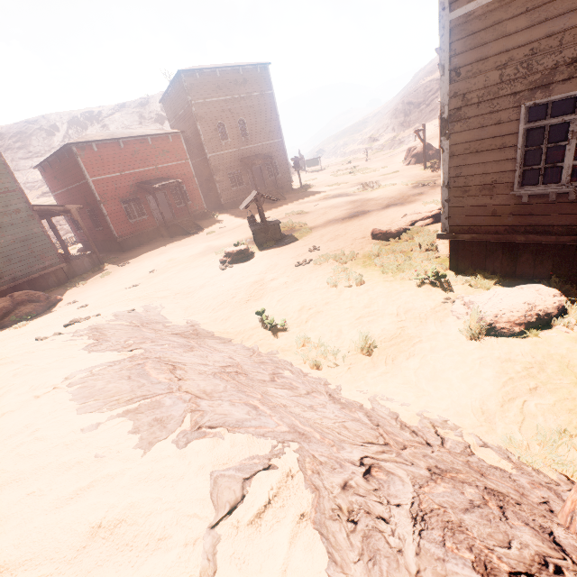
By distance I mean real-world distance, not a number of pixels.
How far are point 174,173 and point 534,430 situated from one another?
83.1 feet

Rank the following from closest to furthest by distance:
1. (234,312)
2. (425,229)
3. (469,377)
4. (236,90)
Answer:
(469,377)
(234,312)
(425,229)
(236,90)

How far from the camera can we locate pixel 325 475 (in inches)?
57.9

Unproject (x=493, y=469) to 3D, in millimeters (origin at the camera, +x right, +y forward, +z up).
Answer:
(1823, 2564, -1607)

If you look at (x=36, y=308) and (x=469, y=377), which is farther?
(x=36, y=308)

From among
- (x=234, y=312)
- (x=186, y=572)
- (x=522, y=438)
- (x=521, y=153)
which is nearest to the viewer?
(x=186, y=572)

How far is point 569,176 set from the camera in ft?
16.4

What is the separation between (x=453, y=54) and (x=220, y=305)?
304 inches

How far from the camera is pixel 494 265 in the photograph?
6.50 meters

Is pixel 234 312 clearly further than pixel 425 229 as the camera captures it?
No

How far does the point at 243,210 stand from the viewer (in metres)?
24.4

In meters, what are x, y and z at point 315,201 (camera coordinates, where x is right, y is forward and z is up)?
(2.04, 21.39, 6.45)

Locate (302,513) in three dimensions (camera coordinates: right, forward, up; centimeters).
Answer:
(6, 114, -89)

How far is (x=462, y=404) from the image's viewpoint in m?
3.89

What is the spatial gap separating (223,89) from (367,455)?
2932 cm

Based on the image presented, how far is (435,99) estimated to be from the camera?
5069 cm

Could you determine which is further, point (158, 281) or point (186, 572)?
point (158, 281)

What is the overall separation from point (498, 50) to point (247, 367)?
6.66 m

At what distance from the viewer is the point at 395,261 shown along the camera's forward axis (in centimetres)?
830

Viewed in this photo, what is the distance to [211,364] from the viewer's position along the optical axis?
11.3ft

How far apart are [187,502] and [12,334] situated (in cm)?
1165

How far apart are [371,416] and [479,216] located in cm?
515

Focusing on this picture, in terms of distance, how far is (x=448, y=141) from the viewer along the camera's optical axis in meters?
5.96
